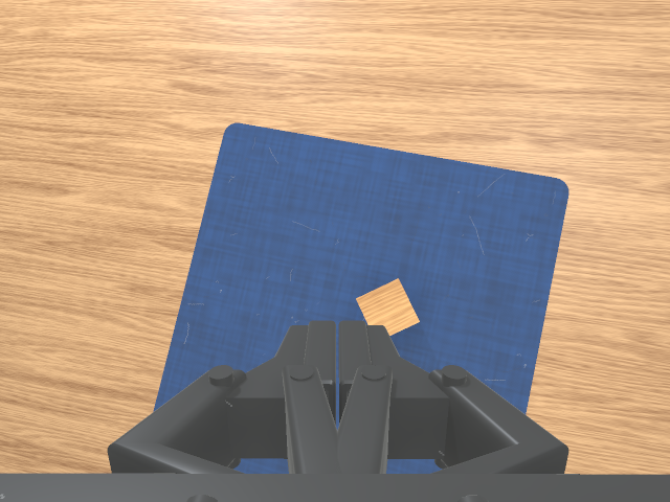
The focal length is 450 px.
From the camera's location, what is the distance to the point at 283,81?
44.8cm

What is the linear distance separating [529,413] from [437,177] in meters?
0.221

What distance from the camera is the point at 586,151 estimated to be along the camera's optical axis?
0.396 m

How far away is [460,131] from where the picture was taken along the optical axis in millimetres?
415

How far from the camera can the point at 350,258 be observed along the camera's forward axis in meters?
0.418

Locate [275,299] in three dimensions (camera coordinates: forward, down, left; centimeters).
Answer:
(42.5, 4.6, 5.6)

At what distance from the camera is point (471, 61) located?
42.0 cm

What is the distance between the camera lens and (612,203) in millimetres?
388

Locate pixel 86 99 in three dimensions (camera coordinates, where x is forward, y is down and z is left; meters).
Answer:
(0.481, -0.163, 0.267)

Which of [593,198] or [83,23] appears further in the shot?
[83,23]

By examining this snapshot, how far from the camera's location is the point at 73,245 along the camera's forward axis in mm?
464

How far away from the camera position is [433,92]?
0.423 metres

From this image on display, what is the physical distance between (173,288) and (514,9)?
1.381 ft

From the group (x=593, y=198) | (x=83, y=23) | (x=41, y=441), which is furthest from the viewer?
(x=83, y=23)

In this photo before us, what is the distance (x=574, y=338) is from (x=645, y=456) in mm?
106

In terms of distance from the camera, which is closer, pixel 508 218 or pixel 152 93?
pixel 508 218

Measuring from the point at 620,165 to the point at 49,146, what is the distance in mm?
565
